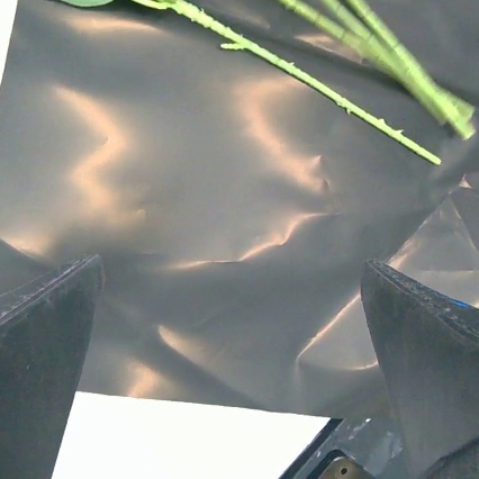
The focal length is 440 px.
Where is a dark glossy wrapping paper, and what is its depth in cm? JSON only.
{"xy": [234, 202], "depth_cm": 30.0}
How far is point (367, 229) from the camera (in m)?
0.328
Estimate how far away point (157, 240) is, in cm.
29.1
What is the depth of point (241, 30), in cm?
28.5
